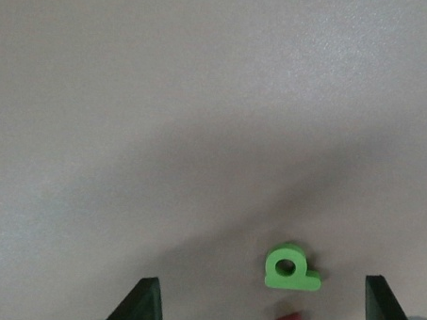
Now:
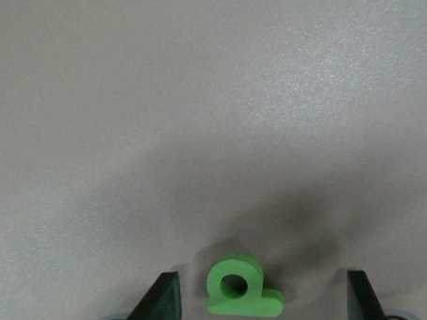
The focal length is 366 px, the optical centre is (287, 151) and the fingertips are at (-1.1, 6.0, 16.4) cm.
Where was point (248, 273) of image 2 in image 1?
[296, 258]
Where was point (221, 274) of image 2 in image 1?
[276, 258]
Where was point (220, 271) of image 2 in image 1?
[276, 256]
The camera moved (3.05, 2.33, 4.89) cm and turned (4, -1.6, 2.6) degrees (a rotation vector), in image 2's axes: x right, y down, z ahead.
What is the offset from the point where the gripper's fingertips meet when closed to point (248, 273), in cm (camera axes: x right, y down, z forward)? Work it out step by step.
Same point in image 1: (296, 258)
Lens distortion: small
Without the rotation = (296, 258) rotated by (-4, 1.6, -2.6) degrees = (312, 286)
Shift in x = 312 - 248 = 64 px
Pixels from centre = 312 - 287 = 25 px
Depth = (focal length · move right - pixels from centre · move ahead) / shift = (366 · 3.05 - 25 · 4.89) / 64 = (1116.3 - 122.25) / 64 = 994.05 / 64 = 15.5 cm
Right of the camera = (x - centre x) · depth / focal length = (248 - 287) · 15.5 / 366 = -1.7 cm
Down from the camera = (y - centre y) · depth / focal length = (273 - 151) · 15.5 / 366 = 5.2 cm
From the fingertips = (right, down, depth) - fingertips = (-1.7, 5.2, 15.5) - (-1.1, 6.0, 16.4) = (-0.6, -0.8, -0.9) cm
Between the fingers? yes
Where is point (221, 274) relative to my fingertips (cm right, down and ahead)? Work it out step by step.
Same point in image 1: (276, 258)
Lens distortion: small
Without the rotation = (276, 258) rotated by (-4, 1.6, -2.6) degrees = (292, 286)
Shift in x = 292 - 221 = 71 px
Pixels from centre = 292 - 287 = 5 px
Depth = (focal length · move right - pixels from centre · move ahead) / shift = (366 · 3.05 - 5 · 4.89) / 71 = (1116.3 - 24.45) / 71 = 1091.85 / 71 = 15.4 cm
Right of the camera = (x - centre x) · depth / focal length = (221 - 287) · 15.4 / 366 = -2.8 cm
Down from the camera = (y - centre y) · depth / focal length = (274 - 151) · 15.4 / 366 = 5.2 cm
From the fingertips = (right, down, depth) - fingertips = (-2.8, 5.2, 15.4) - (-1.1, 6.0, 16.4) = (-1.7, -0.8, -1.0) cm
Between the fingers? yes
